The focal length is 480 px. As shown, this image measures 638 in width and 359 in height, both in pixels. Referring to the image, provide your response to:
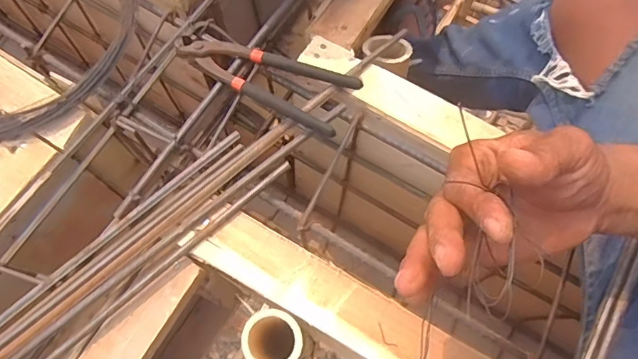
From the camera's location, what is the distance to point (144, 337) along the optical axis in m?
0.484

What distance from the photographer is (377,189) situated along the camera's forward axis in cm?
78.2

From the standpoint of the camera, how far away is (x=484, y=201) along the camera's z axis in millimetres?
231

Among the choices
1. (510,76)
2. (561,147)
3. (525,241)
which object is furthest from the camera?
(510,76)

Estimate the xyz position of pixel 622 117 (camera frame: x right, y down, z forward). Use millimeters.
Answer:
(263, -54, 420)

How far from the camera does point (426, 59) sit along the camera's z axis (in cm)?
71.9

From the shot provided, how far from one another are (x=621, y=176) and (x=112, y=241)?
445 millimetres

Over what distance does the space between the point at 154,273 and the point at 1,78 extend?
0.295 m

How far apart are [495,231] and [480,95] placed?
1.457 ft

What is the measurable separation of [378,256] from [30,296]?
677 mm

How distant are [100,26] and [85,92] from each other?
35.4 cm

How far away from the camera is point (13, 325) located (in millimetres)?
467

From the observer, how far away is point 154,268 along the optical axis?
49.1 centimetres

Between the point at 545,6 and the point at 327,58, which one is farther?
the point at 327,58

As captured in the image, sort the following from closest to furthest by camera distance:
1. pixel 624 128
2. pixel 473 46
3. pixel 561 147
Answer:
pixel 561 147 < pixel 624 128 < pixel 473 46

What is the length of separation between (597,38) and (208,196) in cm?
40.7

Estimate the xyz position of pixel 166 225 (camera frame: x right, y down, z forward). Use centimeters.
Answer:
(-15.9, 4.8, 49.8)

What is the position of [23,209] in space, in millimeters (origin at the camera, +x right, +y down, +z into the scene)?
(-331, 33, 533)

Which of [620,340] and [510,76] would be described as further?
[510,76]

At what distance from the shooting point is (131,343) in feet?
1.585

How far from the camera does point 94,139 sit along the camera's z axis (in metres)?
0.578

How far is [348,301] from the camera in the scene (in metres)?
0.482

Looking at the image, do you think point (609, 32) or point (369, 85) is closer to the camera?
point (609, 32)
